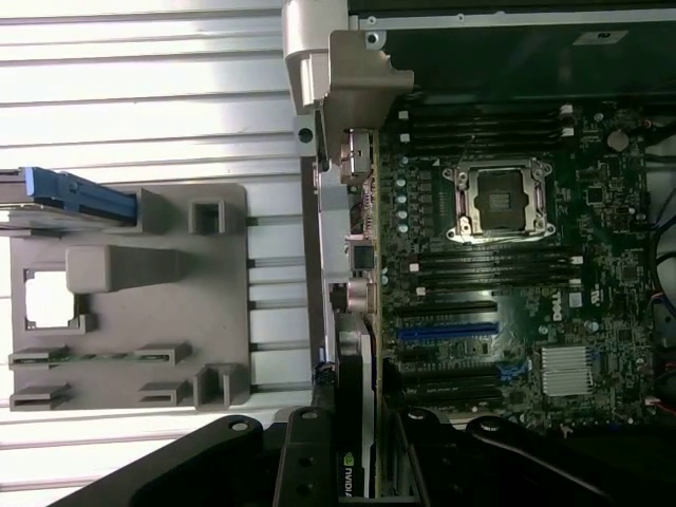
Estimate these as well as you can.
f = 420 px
The real-world distance between the surface at x=292, y=376 and the surface at x=311, y=310 is approximately 7.2 centimeters.
The surface at x=391, y=202 is at a depth of 38.1 centimeters.
The depth of the surface at x=292, y=376 is 40.2 centimeters.
The camera is separated from the surface at x=608, y=16 by 23.4 centimeters.
